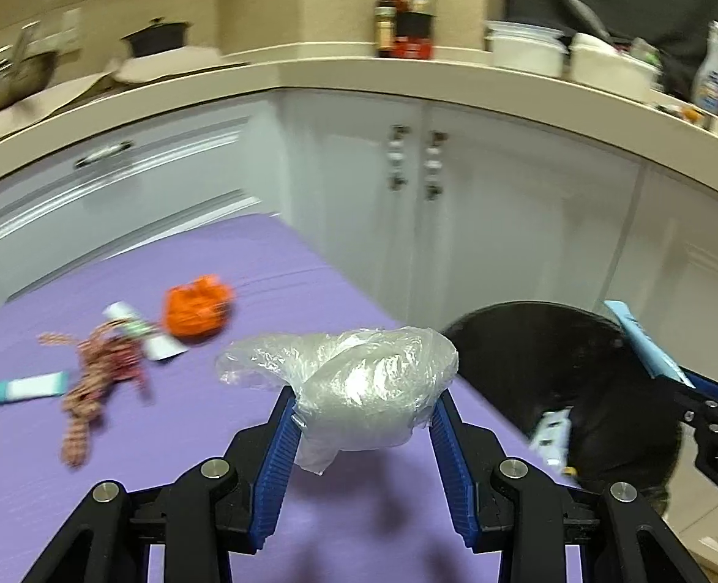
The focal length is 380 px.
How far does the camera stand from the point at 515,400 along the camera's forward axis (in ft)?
1.401

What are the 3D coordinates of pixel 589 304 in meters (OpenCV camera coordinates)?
(0.347, 0.018, 0.494)

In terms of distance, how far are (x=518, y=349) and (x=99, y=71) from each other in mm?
1335

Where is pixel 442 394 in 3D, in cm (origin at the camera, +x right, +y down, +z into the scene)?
(2.7, 3.3, 11.6)

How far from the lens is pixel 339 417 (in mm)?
110

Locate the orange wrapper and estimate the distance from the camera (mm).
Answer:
[198, 308], 245 mm

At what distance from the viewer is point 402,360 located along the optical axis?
0.120 metres

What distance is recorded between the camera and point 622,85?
470mm

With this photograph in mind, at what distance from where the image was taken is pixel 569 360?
415 millimetres

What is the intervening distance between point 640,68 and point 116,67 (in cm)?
125.5

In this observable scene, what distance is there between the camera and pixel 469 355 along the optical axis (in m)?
0.399

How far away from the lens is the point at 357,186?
0.748m

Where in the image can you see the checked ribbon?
(96, 380)

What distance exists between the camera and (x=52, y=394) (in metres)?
0.208

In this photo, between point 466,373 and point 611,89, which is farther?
point 611,89

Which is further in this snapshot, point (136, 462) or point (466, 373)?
point (466, 373)

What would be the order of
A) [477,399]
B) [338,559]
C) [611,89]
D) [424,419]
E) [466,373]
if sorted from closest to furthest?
[424,419] → [338,559] → [477,399] → [466,373] → [611,89]

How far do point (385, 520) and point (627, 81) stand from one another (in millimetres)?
730
